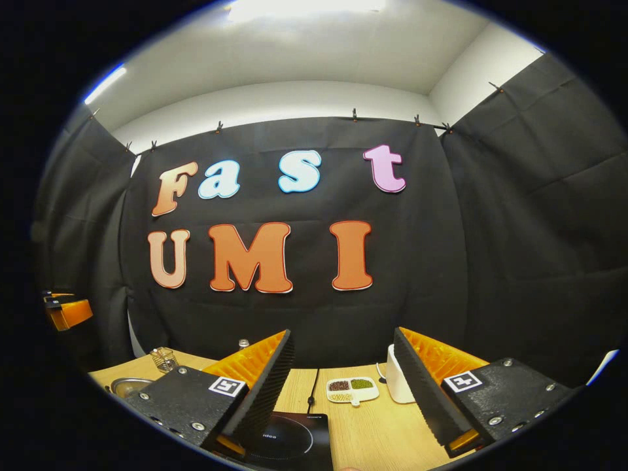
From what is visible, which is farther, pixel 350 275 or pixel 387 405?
pixel 350 275

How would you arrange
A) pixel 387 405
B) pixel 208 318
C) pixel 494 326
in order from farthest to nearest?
pixel 208 318, pixel 494 326, pixel 387 405

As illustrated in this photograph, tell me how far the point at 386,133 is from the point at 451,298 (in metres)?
0.903

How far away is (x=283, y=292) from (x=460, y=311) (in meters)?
0.745

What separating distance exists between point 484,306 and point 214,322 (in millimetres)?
1134

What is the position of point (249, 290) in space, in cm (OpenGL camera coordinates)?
(-25.4, -23.3, -78.7)

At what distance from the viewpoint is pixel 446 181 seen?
81.9cm

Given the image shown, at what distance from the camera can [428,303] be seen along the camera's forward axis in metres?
0.727

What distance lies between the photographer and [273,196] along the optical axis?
0.845 meters

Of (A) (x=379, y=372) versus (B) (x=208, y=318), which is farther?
(B) (x=208, y=318)

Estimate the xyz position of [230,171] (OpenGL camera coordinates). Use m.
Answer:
(-0.380, 0.337, -0.890)

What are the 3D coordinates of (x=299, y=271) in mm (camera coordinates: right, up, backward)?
(-55, -149, -783)

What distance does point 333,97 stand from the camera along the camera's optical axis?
3.524ft

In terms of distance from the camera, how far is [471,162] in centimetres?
71.3

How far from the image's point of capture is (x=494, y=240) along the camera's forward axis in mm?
621

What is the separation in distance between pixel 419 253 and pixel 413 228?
11.5cm

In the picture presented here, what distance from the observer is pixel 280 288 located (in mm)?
770

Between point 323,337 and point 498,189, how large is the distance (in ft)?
3.153

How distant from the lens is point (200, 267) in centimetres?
81.9

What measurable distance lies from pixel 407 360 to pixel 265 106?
1409 millimetres

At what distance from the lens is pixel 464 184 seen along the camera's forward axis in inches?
30.15

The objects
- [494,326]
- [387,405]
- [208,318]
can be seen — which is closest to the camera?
[387,405]
